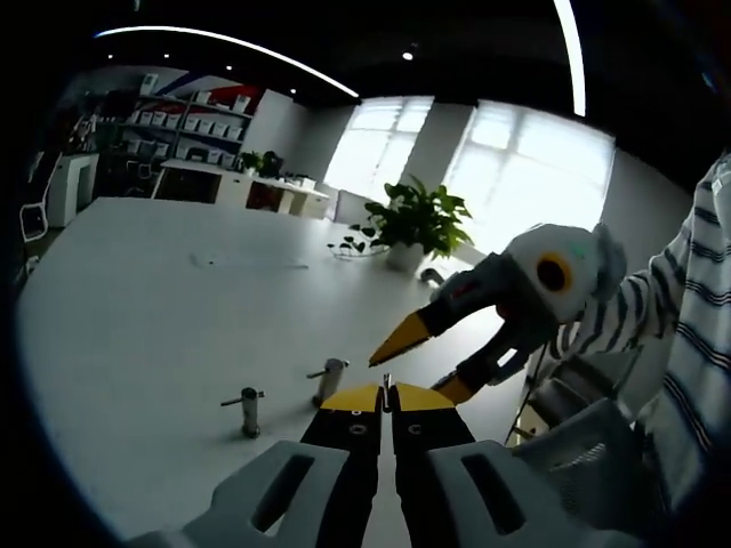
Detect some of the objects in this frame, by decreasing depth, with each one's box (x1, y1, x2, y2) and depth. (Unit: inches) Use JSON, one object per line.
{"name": "white box", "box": [220, 152, 235, 169], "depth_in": 142.5}
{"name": "white box", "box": [232, 96, 250, 113], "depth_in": 127.2}
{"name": "white box", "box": [198, 119, 214, 135], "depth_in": 117.3}
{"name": "chair", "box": [334, 190, 373, 225], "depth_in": 68.2}
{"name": "green potted plant", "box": [329, 175, 472, 273], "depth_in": 33.5}

